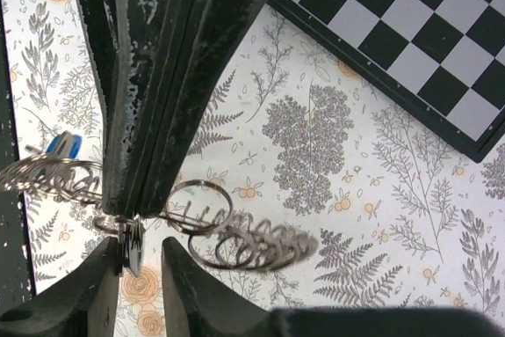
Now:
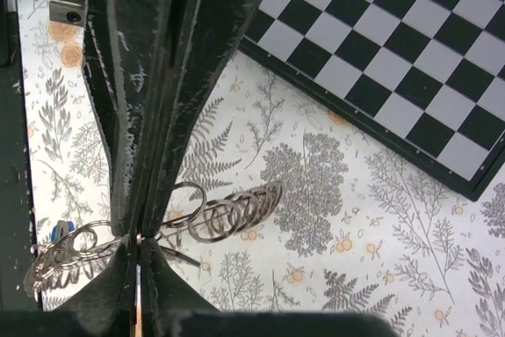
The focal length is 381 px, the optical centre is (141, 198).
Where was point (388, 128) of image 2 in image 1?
[400, 83]
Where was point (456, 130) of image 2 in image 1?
[470, 86]
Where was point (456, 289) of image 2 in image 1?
[446, 249]
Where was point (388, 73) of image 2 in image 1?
[407, 20]
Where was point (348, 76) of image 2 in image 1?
[364, 23]
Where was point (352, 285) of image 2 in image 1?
[347, 244]
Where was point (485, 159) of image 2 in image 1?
[494, 119]
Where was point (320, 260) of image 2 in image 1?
[317, 219]
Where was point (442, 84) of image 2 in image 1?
[462, 34]
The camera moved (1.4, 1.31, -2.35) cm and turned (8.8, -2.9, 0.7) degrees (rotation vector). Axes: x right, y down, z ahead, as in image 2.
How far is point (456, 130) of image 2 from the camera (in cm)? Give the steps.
Same point in image 1: (470, 86)
Lens distortion: small
Without the rotation = (470, 86) rotated by (-8.8, 2.9, -0.7) degrees = (492, 140)
Parallax in x = 492 - 456 = 36 px
Pixels from centre = 492 - 141 = 351 px
Depth = (focal length * move right - pixels from centre * move ahead) / parallax = (381 * 1.4 - 351 * (-2.35)) / 36 = (533.4 - (-824.85)) / 36 = 1358.25 / 36 = 37.7 cm
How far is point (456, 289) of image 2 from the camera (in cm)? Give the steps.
Same point in image 1: (446, 249)
Lens distortion: too large to triangulate
Estimated depth ~ 37.4 cm
